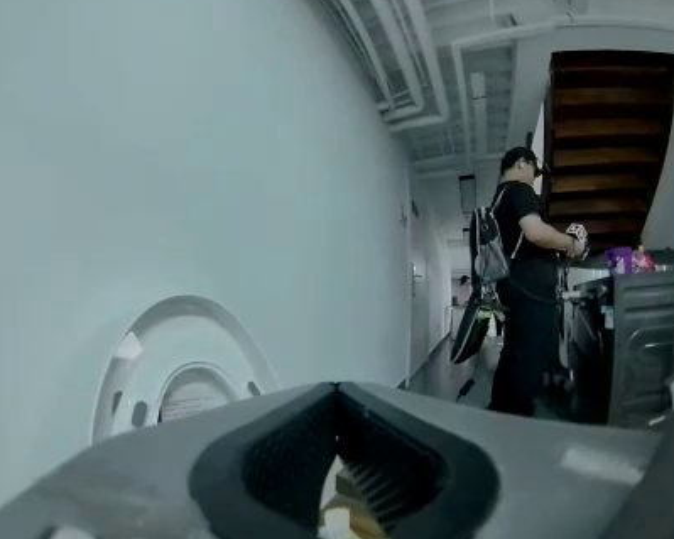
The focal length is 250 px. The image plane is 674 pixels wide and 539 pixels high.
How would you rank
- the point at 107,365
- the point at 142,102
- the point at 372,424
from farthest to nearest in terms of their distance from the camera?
the point at 142,102, the point at 107,365, the point at 372,424

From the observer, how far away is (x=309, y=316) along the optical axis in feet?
2.896

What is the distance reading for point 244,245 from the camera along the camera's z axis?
0.627 metres

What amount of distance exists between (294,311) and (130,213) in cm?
54.4

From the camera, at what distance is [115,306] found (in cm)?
35.0

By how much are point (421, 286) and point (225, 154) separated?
2.510 m

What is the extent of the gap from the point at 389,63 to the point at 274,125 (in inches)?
53.25

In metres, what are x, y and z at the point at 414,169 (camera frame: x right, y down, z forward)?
(0.901, -1.137, 2.736)

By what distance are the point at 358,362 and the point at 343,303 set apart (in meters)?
0.352

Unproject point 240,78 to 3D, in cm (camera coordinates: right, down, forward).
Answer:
(-27.5, -55.0, 59.2)

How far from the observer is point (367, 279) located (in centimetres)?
136.3

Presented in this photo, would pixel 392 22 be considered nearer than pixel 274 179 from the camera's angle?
No

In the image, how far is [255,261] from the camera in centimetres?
66.4

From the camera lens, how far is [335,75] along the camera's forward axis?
1.128m

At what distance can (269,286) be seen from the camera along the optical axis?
70.8cm

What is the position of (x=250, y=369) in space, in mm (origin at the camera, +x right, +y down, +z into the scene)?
(-176, 209, 496)

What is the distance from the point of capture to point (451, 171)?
108.61 inches

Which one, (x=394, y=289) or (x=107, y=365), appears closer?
(x=107, y=365)

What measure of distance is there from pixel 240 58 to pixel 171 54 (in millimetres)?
249

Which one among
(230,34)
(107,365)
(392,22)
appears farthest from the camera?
(392,22)

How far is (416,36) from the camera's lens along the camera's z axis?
1.145m

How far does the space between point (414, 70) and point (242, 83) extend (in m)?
1.334

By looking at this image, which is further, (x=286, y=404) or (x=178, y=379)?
(x=178, y=379)
